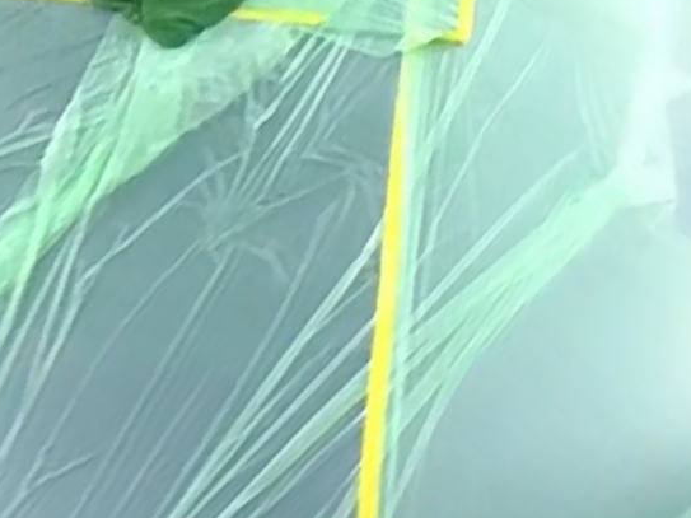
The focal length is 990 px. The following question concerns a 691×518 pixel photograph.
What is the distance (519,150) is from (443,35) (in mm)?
146

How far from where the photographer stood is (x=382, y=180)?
86.5 centimetres

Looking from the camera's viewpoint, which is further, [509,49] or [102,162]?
[509,49]

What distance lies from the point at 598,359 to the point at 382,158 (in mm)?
254

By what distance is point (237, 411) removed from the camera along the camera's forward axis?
2.562ft

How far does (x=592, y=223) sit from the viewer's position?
33.46 inches

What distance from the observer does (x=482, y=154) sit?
88.2cm

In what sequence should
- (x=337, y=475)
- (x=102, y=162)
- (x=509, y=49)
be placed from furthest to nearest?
1. (x=509, y=49)
2. (x=102, y=162)
3. (x=337, y=475)

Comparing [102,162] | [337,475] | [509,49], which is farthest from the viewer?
[509,49]

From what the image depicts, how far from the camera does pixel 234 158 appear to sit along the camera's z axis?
86.9 centimetres

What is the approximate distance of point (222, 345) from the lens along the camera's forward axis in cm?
79.9

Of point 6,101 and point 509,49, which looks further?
point 509,49

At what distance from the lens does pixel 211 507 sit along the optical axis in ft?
2.469

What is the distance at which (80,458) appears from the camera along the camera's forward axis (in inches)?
29.81

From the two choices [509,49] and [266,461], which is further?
[509,49]

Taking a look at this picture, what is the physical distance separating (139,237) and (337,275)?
0.551 ft

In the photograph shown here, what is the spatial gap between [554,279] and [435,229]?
0.108 m

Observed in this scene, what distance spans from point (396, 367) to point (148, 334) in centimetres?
20.0

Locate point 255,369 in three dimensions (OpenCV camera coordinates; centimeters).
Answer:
(-7.2, 8.8, 79.5)

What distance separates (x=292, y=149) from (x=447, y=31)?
0.201 m

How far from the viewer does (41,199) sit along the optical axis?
0.827 meters

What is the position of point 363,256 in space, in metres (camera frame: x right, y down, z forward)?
(0.015, -0.002, 0.832)

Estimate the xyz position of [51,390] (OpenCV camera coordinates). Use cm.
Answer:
(-22.6, 10.1, 77.2)
